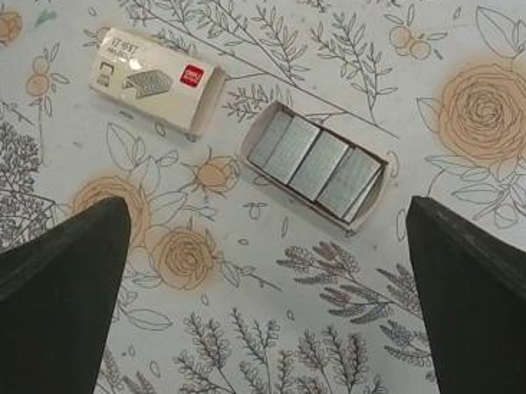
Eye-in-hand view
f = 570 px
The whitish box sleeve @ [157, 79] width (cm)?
I'd put it at 2.8 cm.
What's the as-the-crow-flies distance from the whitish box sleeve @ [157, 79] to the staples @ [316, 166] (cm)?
Close to 7.7 cm.
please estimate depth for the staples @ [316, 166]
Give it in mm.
It's about 227 mm away.
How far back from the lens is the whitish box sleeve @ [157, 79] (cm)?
Roughly 24.1 cm.
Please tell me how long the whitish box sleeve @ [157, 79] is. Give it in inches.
Best guess, 2.2 in.
